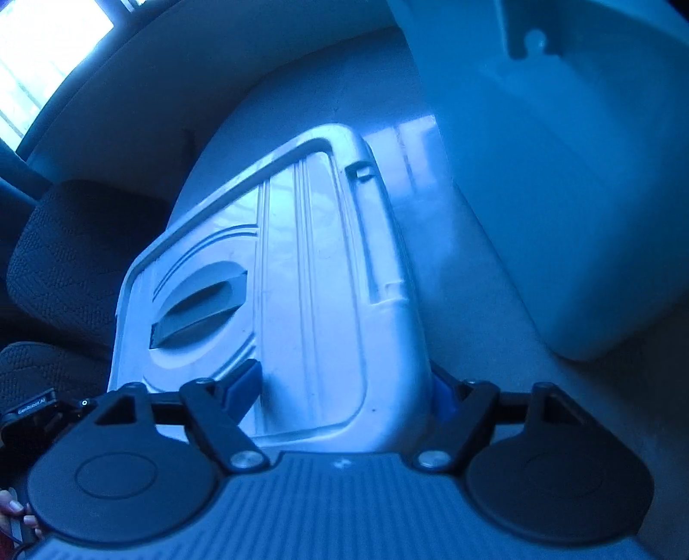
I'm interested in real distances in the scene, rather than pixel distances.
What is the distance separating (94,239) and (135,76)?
14.06 inches

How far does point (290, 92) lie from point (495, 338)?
460 millimetres

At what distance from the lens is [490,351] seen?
0.544 feet

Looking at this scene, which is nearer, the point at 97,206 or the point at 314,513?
the point at 314,513

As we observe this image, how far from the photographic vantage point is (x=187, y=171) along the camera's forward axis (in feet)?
2.202

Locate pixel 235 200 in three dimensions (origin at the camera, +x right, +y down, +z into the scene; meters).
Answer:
(-0.080, -0.068, 0.225)

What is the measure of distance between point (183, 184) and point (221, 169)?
41.1 cm

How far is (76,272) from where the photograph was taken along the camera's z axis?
47.8 cm

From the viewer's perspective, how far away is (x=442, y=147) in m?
0.258

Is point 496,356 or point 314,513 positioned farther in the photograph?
point 496,356

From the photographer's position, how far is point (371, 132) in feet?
0.999

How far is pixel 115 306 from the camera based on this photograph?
521 millimetres

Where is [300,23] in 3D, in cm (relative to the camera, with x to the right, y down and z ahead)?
(-7.8, -49.5, 43.7)

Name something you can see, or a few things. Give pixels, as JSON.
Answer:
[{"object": "lid", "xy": [324, 281]}, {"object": "pale blue bin", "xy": [559, 172]}]

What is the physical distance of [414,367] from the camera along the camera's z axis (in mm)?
107

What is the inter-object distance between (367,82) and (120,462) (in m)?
0.456

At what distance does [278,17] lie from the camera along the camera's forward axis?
42.0cm

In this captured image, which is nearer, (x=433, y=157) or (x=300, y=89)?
(x=433, y=157)
